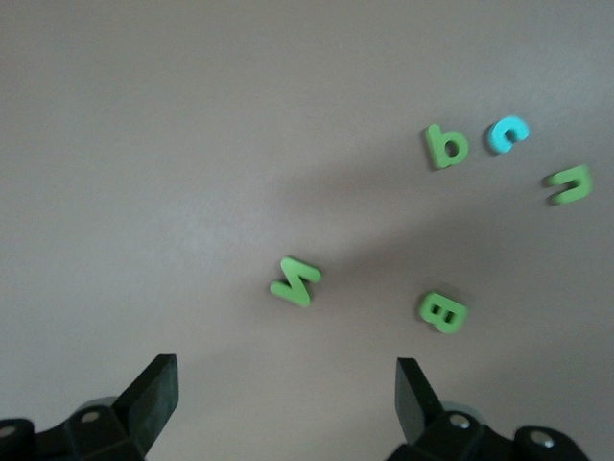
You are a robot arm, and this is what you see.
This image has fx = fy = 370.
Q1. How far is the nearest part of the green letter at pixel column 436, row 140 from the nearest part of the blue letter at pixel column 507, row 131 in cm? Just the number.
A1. 1.6

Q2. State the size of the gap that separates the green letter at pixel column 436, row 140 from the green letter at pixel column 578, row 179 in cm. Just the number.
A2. 6.8

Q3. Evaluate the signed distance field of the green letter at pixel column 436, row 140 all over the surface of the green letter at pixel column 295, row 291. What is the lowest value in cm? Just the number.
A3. 12.2

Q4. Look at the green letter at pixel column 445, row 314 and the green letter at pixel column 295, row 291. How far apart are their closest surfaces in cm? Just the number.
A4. 8.3

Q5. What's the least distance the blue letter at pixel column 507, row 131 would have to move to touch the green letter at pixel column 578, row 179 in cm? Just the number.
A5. 3.7

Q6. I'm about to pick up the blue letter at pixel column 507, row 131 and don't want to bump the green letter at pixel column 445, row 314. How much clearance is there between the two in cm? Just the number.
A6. 11.9

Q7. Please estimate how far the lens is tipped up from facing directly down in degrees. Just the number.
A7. 5

